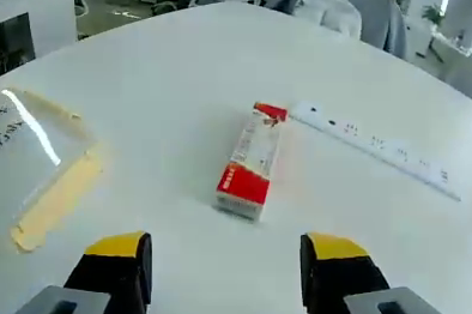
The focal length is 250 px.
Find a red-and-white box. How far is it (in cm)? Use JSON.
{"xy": [242, 188], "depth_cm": 19.5}
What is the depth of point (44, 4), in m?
1.24
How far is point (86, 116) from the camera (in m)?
0.27
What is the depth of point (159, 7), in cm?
313.1
